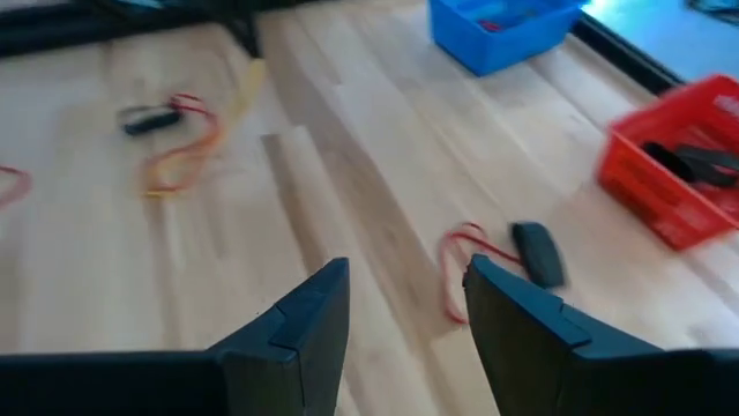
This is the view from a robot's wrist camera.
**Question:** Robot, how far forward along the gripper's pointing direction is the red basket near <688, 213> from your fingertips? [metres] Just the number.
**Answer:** 0.148

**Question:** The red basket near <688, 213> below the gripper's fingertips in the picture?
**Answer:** nope

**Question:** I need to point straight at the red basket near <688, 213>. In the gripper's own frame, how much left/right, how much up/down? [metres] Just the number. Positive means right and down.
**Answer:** [0.209, 0.040]

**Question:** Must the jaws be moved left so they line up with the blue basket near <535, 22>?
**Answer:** nope

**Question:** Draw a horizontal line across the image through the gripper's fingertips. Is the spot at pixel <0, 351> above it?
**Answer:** nope

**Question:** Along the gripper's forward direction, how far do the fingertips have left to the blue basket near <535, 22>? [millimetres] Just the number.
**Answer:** 324

